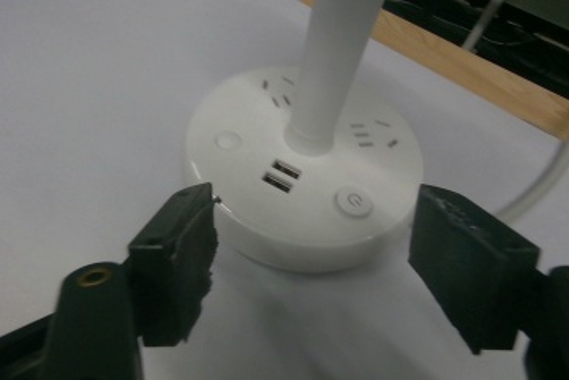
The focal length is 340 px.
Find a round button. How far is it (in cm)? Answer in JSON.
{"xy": [353, 200], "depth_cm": 14.7}
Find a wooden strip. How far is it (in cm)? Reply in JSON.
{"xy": [546, 110], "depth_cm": 29.3}
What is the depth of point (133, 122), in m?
0.196
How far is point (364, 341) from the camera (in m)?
0.144
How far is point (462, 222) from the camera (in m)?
0.078
